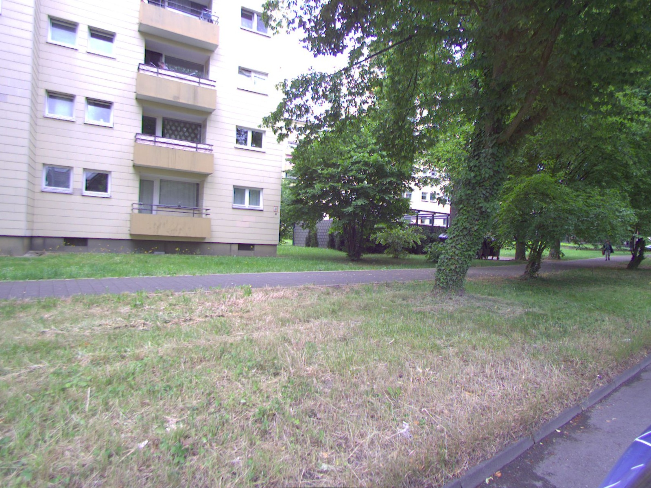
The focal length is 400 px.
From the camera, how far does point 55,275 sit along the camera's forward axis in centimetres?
888

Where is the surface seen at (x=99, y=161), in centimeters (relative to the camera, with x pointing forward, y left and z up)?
(1560, 875, 308)

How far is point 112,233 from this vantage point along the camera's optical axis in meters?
15.9

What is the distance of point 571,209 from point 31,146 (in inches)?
663

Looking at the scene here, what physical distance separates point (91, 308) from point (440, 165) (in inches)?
410

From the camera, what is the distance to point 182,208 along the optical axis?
17.9 meters

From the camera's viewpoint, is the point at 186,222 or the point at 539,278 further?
the point at 186,222

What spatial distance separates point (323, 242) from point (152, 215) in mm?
12962

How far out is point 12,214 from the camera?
1312 cm

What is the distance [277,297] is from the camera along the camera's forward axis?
294 inches

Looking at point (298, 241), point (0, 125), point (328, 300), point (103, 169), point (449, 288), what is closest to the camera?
point (328, 300)

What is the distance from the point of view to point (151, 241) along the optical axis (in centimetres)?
1664

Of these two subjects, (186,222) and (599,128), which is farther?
(186,222)

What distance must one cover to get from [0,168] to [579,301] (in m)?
16.6

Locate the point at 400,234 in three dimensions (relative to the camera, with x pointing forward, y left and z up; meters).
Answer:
(21.55, -4.00, 0.46)

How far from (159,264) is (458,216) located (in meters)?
9.08

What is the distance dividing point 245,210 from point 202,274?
27.6 feet

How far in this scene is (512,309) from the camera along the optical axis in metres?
7.09

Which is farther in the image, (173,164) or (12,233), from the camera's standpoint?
(173,164)

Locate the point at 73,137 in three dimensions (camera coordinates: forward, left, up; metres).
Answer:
(15.14, 9.49, 3.86)

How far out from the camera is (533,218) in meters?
10.1

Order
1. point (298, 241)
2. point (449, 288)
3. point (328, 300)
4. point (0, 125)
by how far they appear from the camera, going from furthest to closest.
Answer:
point (298, 241), point (0, 125), point (449, 288), point (328, 300)

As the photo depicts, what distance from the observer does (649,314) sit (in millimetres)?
7285
